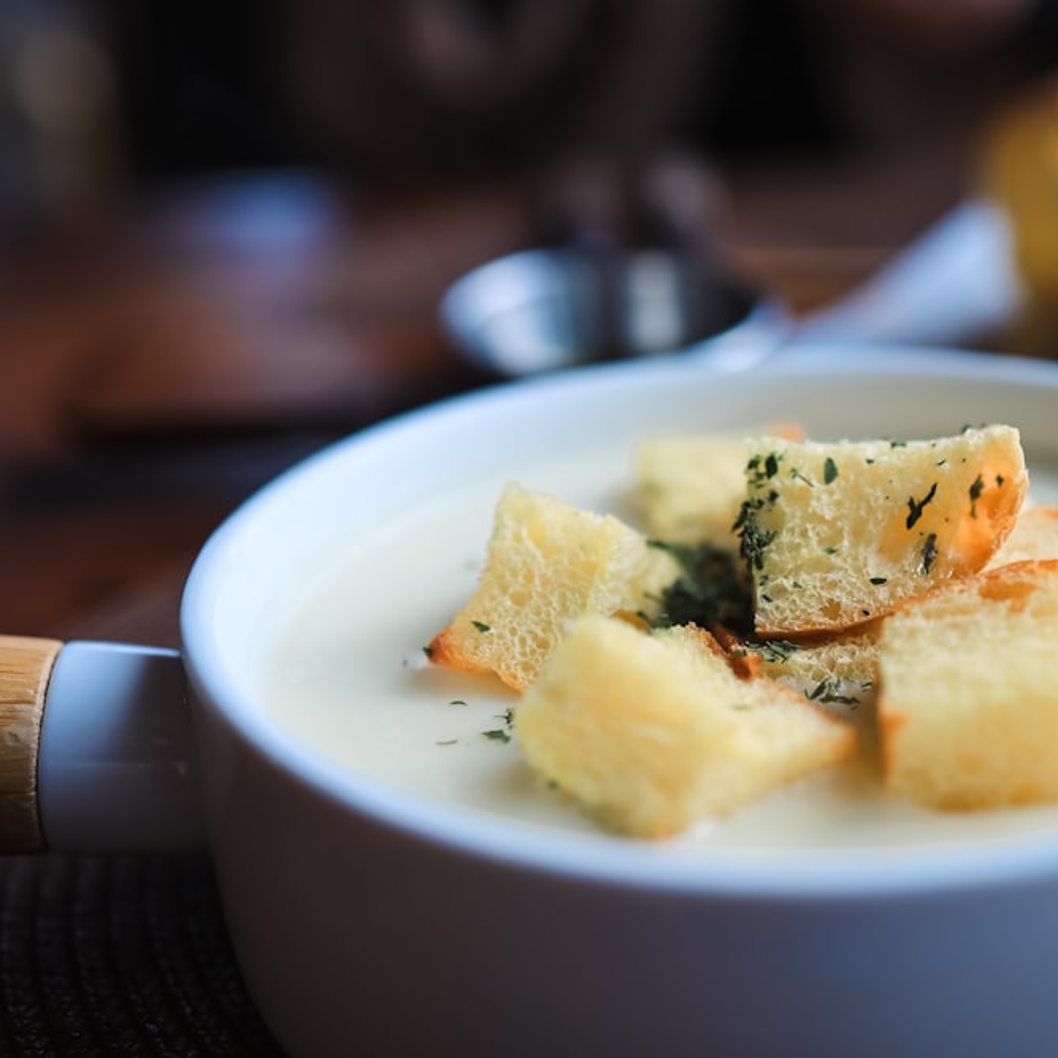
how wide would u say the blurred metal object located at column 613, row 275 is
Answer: around 4.8 cm
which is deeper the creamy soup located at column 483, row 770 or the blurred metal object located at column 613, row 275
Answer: the blurred metal object
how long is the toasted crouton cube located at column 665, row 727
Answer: around 3.1 cm
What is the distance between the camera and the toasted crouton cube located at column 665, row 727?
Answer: around 22.2 cm
